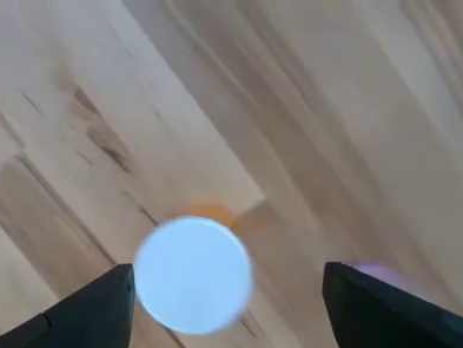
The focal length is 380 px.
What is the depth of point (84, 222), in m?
0.218
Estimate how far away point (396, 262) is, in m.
0.209
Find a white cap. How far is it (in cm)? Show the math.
Position in the image: (192, 267)
Endpoints: (193, 217), (193, 333)
Apparent size = 333 - 217 = 116 px
True size ~ 4.1 cm
Depth = focal length * true size / apparent size = 380 * 4.1 / 116 = 13.4 cm
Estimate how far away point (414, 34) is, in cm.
18.6
